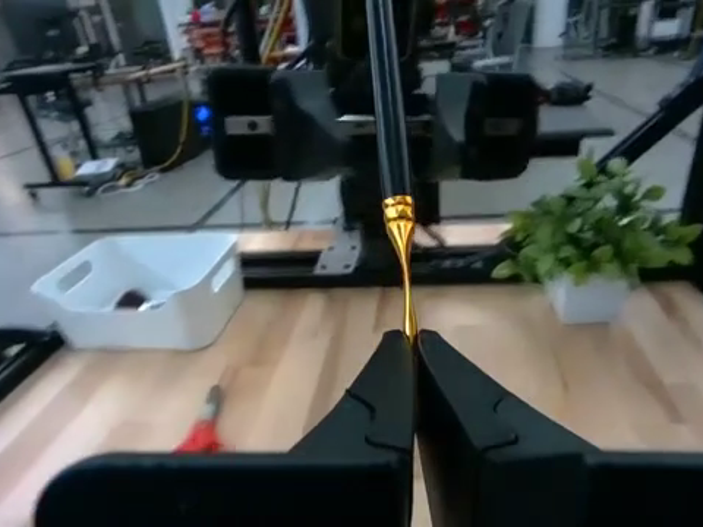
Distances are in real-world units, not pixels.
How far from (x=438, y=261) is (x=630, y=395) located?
0.265m

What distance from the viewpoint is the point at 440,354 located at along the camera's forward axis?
9.0 cm

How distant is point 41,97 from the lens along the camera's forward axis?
4.356 metres

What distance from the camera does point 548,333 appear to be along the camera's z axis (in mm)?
475

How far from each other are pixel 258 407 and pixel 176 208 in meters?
3.418

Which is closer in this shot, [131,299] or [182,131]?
[131,299]

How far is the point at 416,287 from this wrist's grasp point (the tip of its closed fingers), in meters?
0.479

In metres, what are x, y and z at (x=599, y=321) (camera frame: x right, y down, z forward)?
(0.255, 0.059, 0.475)

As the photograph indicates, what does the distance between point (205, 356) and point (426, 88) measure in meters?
0.370

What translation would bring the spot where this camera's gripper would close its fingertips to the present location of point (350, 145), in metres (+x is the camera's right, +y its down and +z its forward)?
(-0.014, -0.070, 0.094)

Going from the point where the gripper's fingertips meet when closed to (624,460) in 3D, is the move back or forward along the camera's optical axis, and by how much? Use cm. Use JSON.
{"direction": "back", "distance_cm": 7.5}

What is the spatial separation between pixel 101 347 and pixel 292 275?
23.0 cm

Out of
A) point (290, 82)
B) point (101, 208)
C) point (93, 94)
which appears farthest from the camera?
point (93, 94)

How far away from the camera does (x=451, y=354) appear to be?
90 millimetres

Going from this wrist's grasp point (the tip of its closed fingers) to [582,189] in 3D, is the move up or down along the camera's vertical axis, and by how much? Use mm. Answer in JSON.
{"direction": "up", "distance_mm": 88}

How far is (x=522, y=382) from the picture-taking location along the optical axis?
41.9cm

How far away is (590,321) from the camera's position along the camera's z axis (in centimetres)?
47.5

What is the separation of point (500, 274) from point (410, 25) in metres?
0.289

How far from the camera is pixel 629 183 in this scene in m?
0.429

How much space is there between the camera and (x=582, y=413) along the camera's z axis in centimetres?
38.0

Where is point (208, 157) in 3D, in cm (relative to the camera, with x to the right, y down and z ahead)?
(-139.6, -104.0, 470.7)

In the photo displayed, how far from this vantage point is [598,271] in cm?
40.1

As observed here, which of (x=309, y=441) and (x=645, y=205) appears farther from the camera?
(x=645, y=205)

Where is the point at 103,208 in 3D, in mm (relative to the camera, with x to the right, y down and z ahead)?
(-1922, -425, 3734)

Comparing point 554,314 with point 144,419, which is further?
point 554,314

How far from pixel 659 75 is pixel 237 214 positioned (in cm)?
424.3

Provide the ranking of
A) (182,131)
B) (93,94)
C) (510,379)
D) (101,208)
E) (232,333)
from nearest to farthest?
1. (510,379)
2. (232,333)
3. (101,208)
4. (182,131)
5. (93,94)
